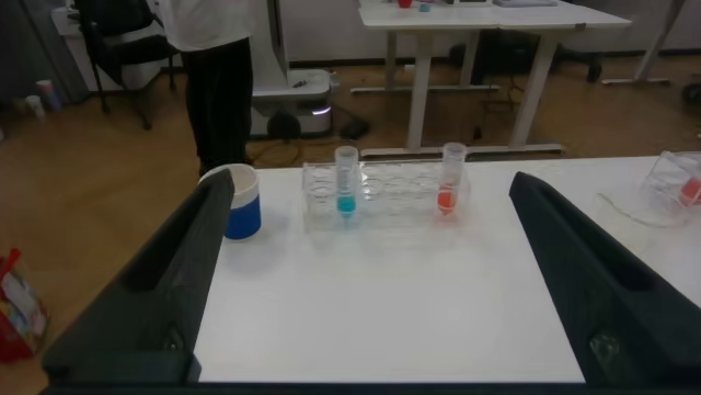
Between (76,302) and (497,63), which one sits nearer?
(76,302)

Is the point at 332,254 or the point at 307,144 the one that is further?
the point at 307,144

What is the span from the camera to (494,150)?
201.3 cm

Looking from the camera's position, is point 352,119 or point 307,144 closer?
point 307,144

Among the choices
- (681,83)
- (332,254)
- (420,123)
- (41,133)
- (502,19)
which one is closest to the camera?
(332,254)

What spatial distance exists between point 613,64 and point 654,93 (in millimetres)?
703

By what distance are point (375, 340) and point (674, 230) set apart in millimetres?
482

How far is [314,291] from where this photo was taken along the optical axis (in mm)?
439

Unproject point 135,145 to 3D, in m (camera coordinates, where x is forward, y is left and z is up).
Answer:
(2.166, 1.288, 0.312)

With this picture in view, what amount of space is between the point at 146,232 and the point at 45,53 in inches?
73.09

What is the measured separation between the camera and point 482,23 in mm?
1534

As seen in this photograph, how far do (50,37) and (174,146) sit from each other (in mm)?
1333

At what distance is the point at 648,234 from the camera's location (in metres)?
0.510

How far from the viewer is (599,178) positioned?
62.0 cm

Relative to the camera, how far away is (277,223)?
1.760ft

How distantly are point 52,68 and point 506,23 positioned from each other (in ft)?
9.663

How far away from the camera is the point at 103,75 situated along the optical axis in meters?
2.762

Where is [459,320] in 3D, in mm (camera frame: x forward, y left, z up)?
(406, -133, -143)

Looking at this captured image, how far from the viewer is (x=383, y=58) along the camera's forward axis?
3378mm

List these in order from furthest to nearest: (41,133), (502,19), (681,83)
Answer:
(681,83) > (41,133) > (502,19)

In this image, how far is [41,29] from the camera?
7.763 ft

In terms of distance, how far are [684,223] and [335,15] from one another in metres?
3.130

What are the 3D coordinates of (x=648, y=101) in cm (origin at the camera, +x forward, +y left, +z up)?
(257.7, -224.4, 69.5)
